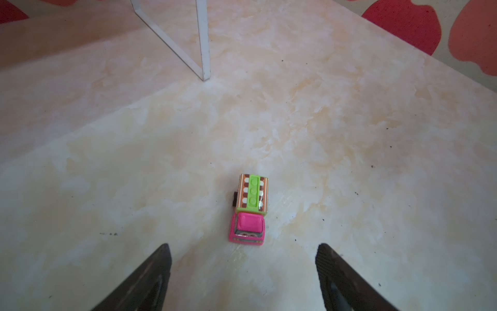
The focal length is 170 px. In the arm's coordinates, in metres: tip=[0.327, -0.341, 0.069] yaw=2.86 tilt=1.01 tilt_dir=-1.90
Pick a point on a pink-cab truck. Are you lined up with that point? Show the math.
Pink-cab truck: at (247, 230)
Going straight down, the gripper lands at: (236, 257)
Offset right in the picture ~ 0.006 m
Offset up in the picture ~ 0.015 m
Picture right, in the arm's axes = (cos(yaw), sin(yaw)) = (cos(2.86), sin(2.86)) = (-0.961, 0.278)
Picture up, in the arm's axes = (-sin(yaw), cos(yaw)) = (-0.278, -0.961)
Move = offset right * picture right + offset up * picture up = 0.006 * (-0.961, 0.278) + 0.015 * (-0.278, -0.961) = (-0.010, -0.013) m
Target = tip + move = (0.327, -0.341) + (-0.010, -0.013) = (0.317, -0.354) m
Distance to move = sqrt((-0.010)**2 + (-0.013)**2) = 0.016 m
Lined up (within 0.02 m)? 0.016 < 0.02, so yes
